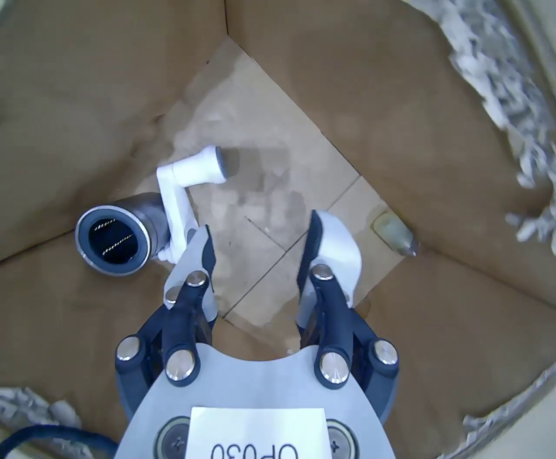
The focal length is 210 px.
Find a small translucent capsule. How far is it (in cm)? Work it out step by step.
Position in the image: (392, 232)
Edges: (387, 245), (406, 225)
Size in pixels = sqrt((406 - 387)^2 + (245 - 225)^2) = 28 px
Actual size: about 2.8 cm
Depth = focal length * actual size / size in pixels = 210 * 2.8 / 28 = 21.0 cm
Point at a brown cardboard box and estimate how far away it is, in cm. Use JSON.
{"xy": [107, 64], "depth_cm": 10.2}
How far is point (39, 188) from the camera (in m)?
0.124
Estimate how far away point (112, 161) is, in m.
0.170
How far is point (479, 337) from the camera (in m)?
0.134
